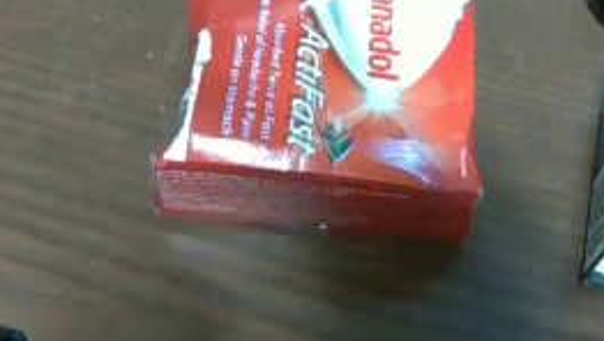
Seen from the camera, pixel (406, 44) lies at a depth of 0.207 m.
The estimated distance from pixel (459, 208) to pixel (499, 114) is 0.051 m.
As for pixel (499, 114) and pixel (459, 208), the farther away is pixel (499, 114).
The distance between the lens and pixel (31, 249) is 0.212 m.
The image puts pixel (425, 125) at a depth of 0.197 m.
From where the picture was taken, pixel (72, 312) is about 0.204 m away.
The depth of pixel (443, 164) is 0.193 m.
